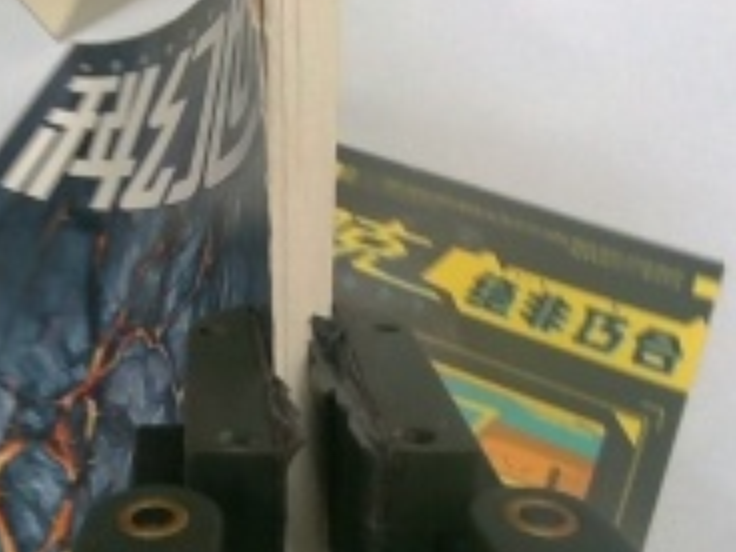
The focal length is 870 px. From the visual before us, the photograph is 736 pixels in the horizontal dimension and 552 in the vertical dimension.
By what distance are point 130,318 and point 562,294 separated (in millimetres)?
105

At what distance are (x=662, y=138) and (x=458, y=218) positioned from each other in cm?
6.2

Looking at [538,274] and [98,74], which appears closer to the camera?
[538,274]

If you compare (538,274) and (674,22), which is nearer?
(538,274)

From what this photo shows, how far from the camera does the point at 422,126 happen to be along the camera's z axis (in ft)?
0.816

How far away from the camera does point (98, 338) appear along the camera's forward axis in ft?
0.687

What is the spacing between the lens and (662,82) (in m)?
0.259

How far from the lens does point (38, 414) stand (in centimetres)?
19.8

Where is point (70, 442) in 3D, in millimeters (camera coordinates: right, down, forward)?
(-70, 39, 195)

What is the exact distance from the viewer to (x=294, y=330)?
0.097 metres

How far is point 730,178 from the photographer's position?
0.244 m

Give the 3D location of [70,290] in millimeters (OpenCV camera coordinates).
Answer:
(-77, 3, 216)

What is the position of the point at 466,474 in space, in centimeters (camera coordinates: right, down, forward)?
(0.8, 1.7, 7.8)

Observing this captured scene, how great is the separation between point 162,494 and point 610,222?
0.182 m

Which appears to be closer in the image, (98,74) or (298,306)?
(298,306)

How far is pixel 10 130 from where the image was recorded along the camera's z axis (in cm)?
24.4

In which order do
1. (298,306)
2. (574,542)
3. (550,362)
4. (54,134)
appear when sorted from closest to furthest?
(574,542) → (298,306) → (550,362) → (54,134)

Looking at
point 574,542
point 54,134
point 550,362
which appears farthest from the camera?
point 54,134

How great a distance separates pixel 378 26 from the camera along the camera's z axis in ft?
0.879

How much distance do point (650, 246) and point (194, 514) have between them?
182 mm

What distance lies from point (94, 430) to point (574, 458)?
0.356 feet

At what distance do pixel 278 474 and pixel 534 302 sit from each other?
5.86 inches

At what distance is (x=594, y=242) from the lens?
0.753ft
